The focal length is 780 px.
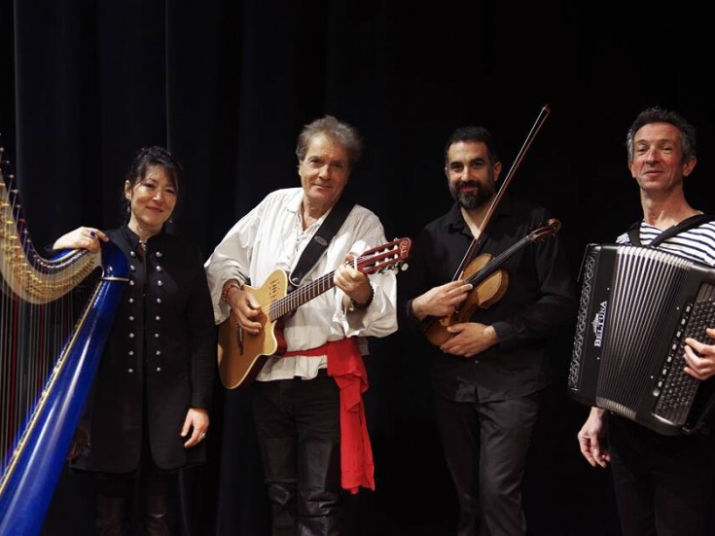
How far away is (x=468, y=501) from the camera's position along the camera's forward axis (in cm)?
265

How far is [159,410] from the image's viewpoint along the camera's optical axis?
2.47 m

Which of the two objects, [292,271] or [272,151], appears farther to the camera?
[272,151]

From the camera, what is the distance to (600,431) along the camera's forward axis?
244cm

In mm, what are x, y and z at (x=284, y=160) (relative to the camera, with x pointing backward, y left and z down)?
(-3378, 314, -460)

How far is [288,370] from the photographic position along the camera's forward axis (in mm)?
2631

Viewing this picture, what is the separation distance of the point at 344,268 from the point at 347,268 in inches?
0.4

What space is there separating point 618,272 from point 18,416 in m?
1.70

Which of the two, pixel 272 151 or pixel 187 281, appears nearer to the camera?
pixel 187 281

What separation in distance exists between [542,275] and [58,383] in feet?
5.06

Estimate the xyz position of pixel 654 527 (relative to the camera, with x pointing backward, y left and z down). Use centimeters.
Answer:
(-228, -87, 76)

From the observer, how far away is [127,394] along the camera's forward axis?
2.44 metres

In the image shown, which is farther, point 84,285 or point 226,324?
point 226,324

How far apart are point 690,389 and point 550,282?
2.25 ft

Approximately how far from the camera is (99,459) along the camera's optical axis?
239 centimetres

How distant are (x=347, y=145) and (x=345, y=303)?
0.58 m

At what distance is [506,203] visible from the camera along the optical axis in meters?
2.71

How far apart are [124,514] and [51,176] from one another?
55.8 inches

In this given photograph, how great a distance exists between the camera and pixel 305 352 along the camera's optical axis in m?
2.61

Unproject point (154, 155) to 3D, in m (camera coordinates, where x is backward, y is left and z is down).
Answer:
(-2.61, 0.67, -0.37)

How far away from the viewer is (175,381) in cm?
252
